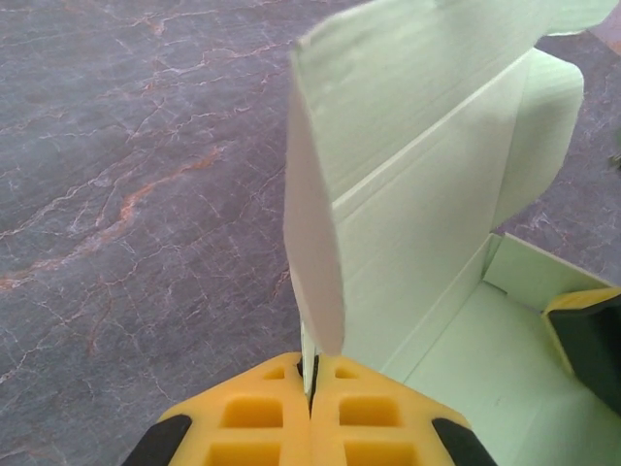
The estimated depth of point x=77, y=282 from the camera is 21 cm.
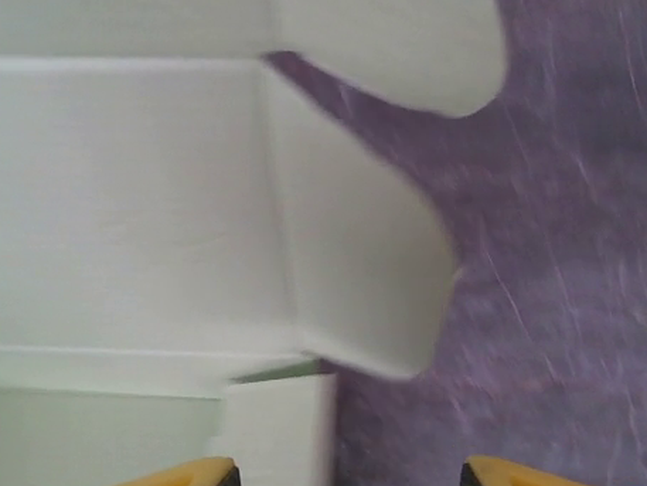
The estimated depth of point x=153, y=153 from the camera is 11 cm.
